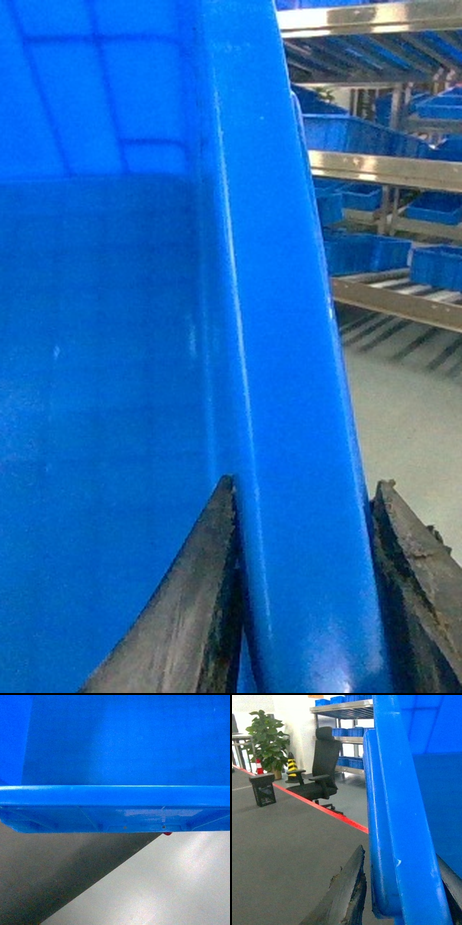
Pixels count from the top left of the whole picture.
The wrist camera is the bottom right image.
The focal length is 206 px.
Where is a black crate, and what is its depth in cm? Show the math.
Position in the image: (263, 789)
Endpoints: (260, 774), (269, 804)
Span in the image = sqrt((269 - 260)^2 + (804 - 774)^2) = 31 px
Actual span ≈ 14.6 cm
Depth = focal length * actual span / span in the image = 206 * 14.6 / 31 = 97.0 cm
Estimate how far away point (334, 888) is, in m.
0.076
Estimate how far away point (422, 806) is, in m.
0.078
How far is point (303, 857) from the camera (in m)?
0.581
